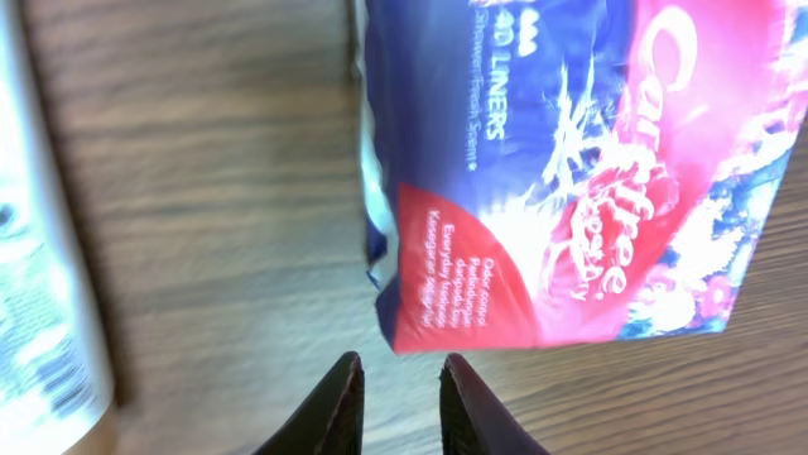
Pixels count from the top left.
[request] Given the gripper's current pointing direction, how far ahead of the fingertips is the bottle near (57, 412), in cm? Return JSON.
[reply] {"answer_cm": 2.9}
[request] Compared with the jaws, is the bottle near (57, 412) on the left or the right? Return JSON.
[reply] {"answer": "left"}
